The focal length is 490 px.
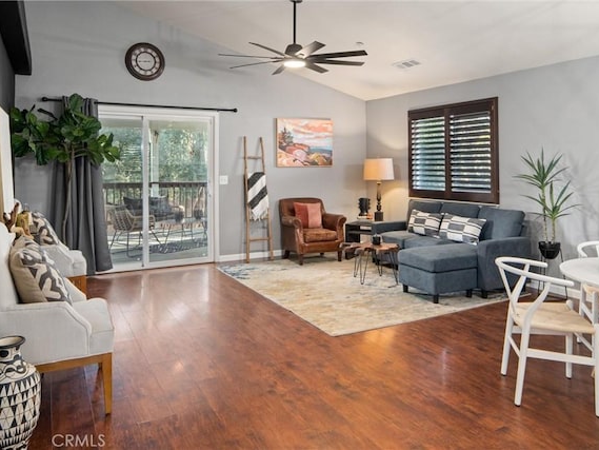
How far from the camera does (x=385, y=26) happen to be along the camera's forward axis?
5.42 m

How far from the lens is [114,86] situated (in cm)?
650

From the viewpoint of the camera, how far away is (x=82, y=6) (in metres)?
6.28

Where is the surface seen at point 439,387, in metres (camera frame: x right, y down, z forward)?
(0.87, 1.01, 3.05)

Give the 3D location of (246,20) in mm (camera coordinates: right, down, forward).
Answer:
(-652, -2533, 6061)

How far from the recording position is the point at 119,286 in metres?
5.89

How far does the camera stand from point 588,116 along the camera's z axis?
5029mm

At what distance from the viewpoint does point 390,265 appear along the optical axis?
6808mm

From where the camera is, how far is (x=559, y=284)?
2.72 m

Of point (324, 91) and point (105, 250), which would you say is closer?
point (105, 250)

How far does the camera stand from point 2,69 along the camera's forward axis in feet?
14.7

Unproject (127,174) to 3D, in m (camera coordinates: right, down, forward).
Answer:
(-2.35, -0.69, 6.71)

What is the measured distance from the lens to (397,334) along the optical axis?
4036 millimetres

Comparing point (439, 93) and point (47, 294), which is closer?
point (47, 294)

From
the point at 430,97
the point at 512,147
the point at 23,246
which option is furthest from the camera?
the point at 430,97

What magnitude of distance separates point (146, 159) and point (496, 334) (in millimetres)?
4991

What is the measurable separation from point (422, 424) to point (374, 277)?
11.8 feet

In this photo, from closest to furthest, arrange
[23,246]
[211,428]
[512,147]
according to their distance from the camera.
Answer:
[211,428] → [23,246] → [512,147]

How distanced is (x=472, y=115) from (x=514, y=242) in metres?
1.97

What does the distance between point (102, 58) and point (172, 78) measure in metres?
0.92

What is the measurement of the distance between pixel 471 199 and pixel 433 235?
714 millimetres

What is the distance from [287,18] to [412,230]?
10.4ft

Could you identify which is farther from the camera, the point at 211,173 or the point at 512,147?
the point at 211,173
